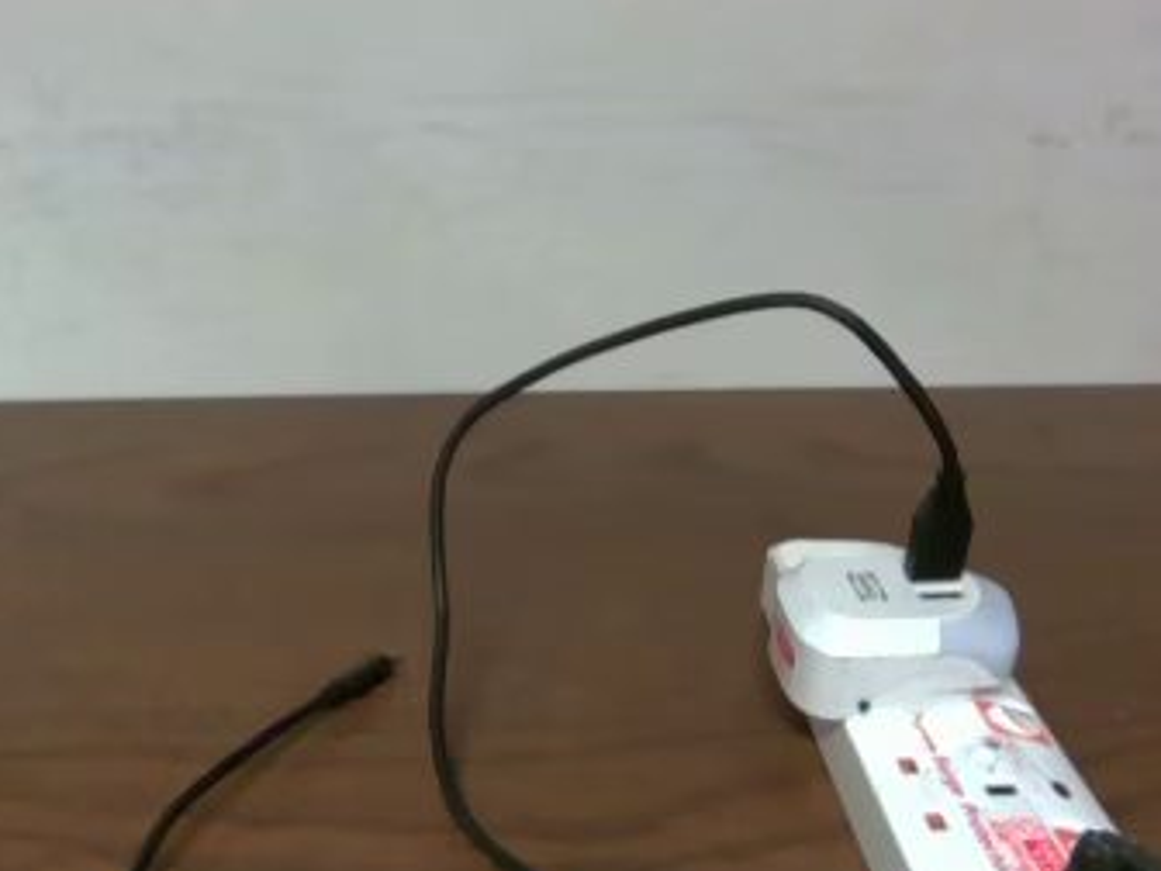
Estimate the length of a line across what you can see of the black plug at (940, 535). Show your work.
Actual size: about 3.6 cm
Endpoints: (932, 579), (954, 467)
Apparent size = sqrt((954 - 932)^2 + (579 - 467)^2) = 114 px
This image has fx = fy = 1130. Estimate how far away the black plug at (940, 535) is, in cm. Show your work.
Depth = focal length * actual size / apparent size = 1130 * 3.6 / 114 = 35.7 cm
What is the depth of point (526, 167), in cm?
56.3
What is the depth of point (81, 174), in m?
0.563
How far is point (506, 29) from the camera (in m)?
0.530
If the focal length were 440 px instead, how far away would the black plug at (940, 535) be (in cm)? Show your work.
Depth = focal length * actual size / apparent size = 440 * 3.6 / 114 = 13.9 cm
